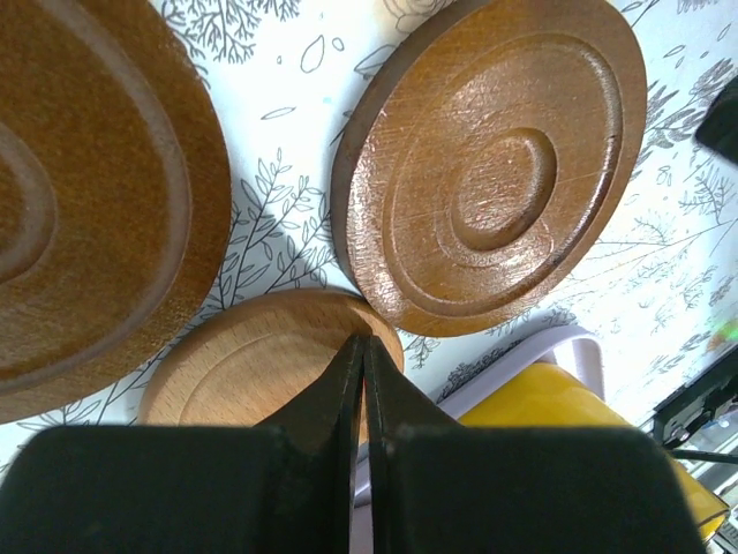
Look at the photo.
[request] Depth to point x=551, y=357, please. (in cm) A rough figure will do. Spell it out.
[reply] twenty-two centimetres
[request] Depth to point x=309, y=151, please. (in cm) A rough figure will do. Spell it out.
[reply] eleven centimetres
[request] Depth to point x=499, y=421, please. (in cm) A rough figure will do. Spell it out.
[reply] nineteen centimetres
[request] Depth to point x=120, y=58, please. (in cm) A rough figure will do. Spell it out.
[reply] eight centimetres
